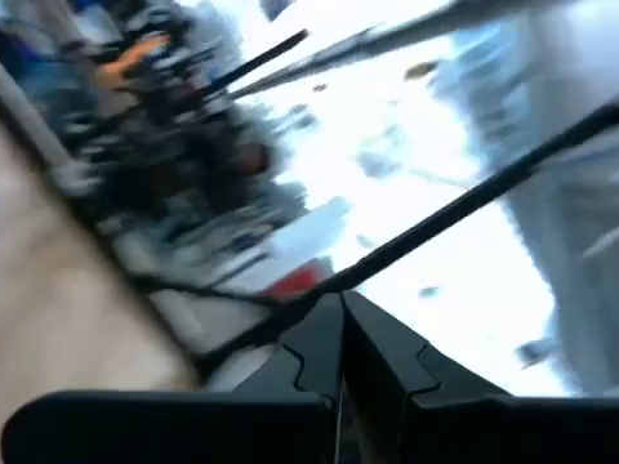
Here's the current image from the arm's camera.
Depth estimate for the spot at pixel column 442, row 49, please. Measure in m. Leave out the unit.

3.488

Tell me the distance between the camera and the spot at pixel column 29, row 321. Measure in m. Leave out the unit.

0.402

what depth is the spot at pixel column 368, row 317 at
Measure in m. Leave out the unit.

0.086

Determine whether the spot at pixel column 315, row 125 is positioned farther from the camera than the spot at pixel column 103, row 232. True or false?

true

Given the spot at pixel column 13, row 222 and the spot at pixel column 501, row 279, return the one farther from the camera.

spot at pixel column 501, row 279

